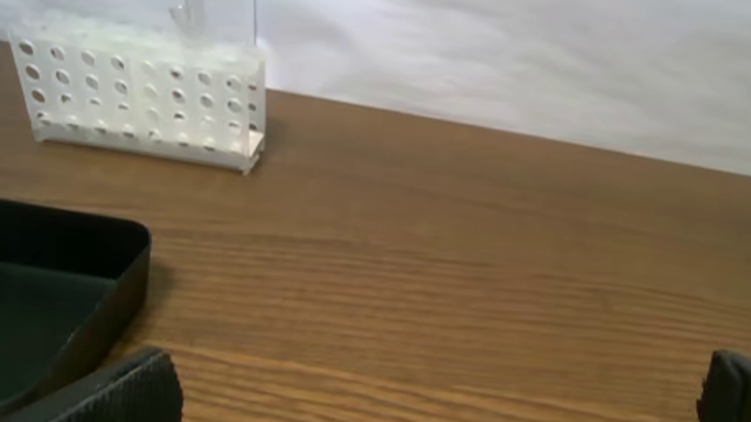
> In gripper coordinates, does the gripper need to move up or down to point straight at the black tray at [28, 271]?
Down.
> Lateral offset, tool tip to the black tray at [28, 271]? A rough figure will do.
Left: 25cm.
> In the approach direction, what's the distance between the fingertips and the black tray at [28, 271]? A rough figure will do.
19cm.
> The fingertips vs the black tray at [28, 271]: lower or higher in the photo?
Lower.
